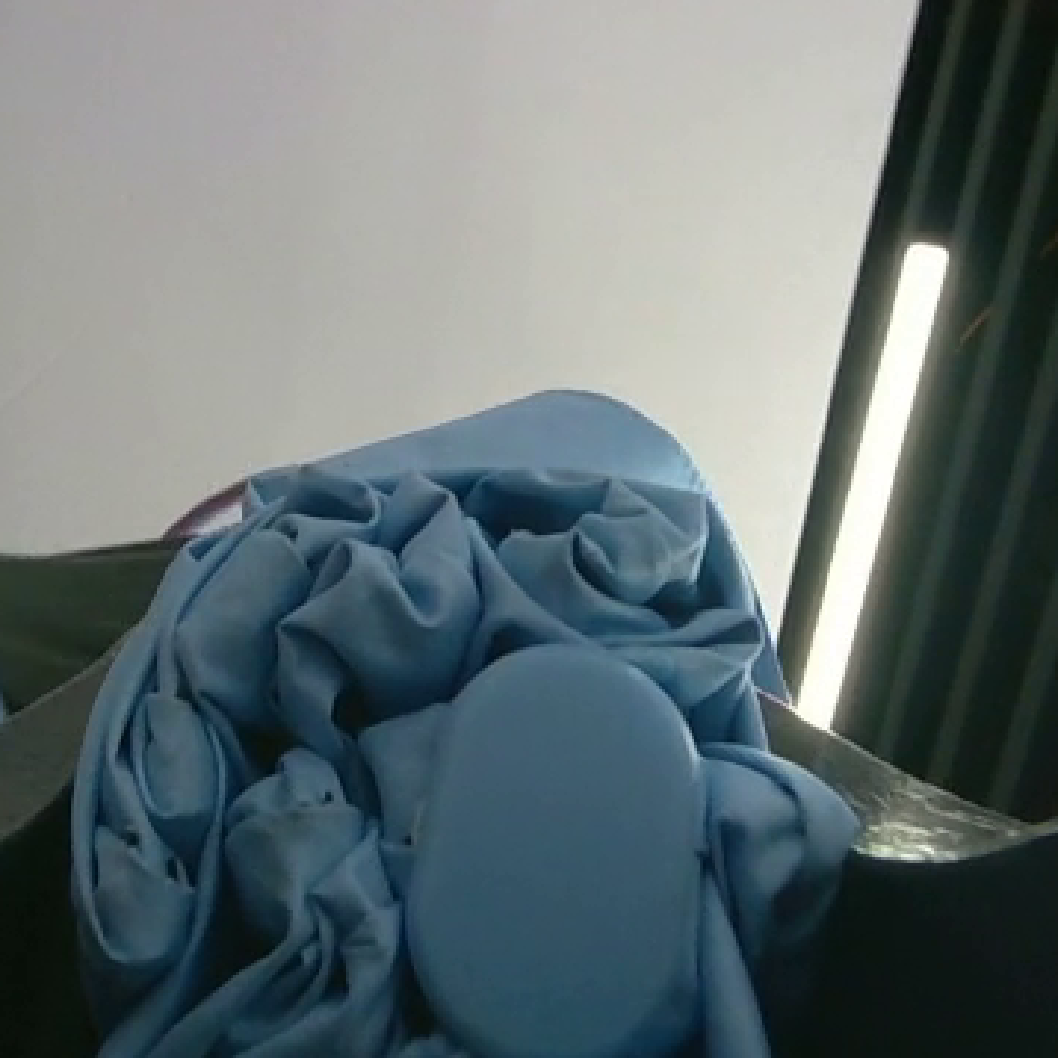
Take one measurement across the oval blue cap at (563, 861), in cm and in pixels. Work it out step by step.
True size ≈ 1.8 cm
Edge pixels: (416, 858), (702, 865)
Size in the image = √((702 − 416)² + (865 − 858)²) = 286 px
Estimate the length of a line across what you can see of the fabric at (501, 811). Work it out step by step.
True size ≈ 4.9 cm
Edge pixels: (76, 807), (853, 815)
Size in the image = √((853 − 76)² + (815 − 807)²) = 777 px
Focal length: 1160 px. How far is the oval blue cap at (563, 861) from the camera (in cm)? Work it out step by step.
Distance from the camera = focal length × true size ÷ size in the image = 1160 × 1.8 ÷ 286 = 7.3 cm
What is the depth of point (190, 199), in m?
0.690
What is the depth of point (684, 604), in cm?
9.6
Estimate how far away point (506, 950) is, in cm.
7.2
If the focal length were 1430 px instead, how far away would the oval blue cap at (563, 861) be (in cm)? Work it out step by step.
Distance from the camera = focal length × true size ÷ size in the image = 1430 × 1.8 ÷ 286 = 9.0 cm
